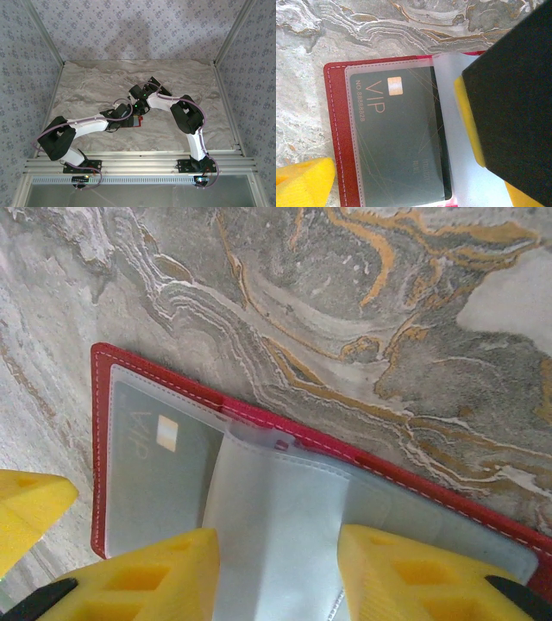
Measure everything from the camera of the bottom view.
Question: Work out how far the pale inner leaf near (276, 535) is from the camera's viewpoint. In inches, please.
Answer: ~3.9 inches

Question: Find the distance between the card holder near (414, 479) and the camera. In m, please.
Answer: ~0.084 meters

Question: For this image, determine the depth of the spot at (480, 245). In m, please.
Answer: ~0.067 meters

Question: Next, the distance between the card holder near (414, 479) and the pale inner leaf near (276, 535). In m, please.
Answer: ~0.042 meters

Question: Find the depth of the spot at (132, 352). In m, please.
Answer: ~0.124 meters

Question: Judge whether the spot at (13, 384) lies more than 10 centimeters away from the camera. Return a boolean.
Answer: true

